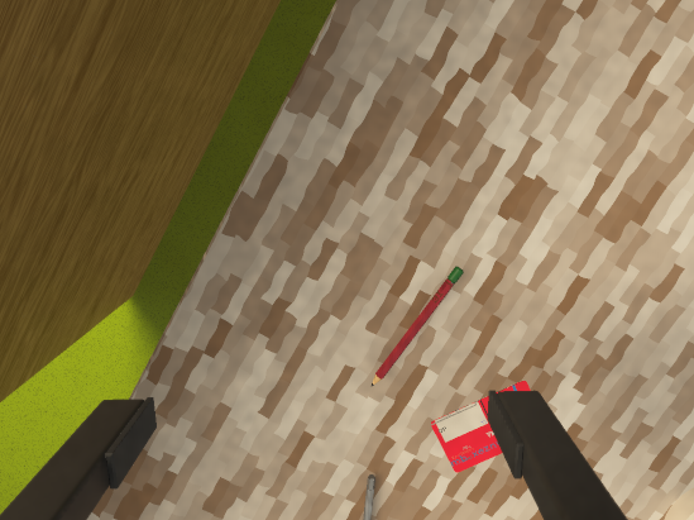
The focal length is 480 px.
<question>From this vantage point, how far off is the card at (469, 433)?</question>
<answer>about 40.6 centimeters</answer>
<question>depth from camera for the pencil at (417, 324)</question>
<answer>about 37.2 centimeters</answer>
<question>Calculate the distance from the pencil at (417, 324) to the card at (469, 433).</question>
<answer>about 11.0 centimeters</answer>
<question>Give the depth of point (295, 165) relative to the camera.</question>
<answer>about 34.6 centimeters</answer>
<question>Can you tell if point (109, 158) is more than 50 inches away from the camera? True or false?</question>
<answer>false</answer>
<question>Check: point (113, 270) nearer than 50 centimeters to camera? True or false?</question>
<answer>false</answer>
